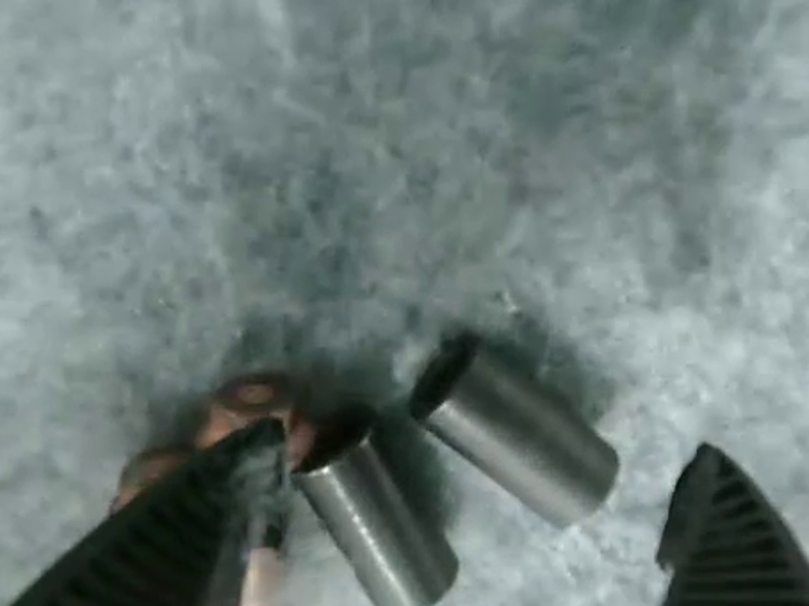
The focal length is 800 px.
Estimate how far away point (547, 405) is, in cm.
13.3
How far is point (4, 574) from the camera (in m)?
0.15
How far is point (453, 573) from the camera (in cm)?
14.4
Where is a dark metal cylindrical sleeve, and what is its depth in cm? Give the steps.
Position in the image: (403, 560)
Opposite edges: (333, 539), (403, 499)
Apparent size = sqrt((403 - 333)^2 + (539 - 499)^2) = 81 px
Actual size: about 1.4 cm
Depth = focal length * actual size / apparent size = 800 * 1.4 / 81 = 13.8 cm
